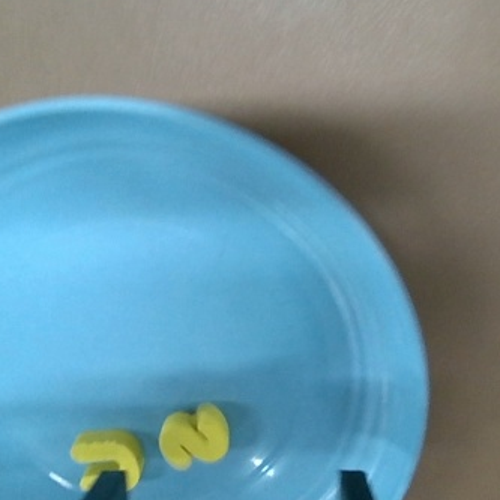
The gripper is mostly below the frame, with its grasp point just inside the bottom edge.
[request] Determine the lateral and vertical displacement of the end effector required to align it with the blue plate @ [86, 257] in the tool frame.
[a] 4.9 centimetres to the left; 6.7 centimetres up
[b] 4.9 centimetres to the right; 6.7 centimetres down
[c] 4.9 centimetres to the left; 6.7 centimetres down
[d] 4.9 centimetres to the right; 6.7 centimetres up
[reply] a
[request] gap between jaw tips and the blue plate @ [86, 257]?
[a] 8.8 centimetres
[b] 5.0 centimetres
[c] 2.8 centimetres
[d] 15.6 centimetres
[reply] a
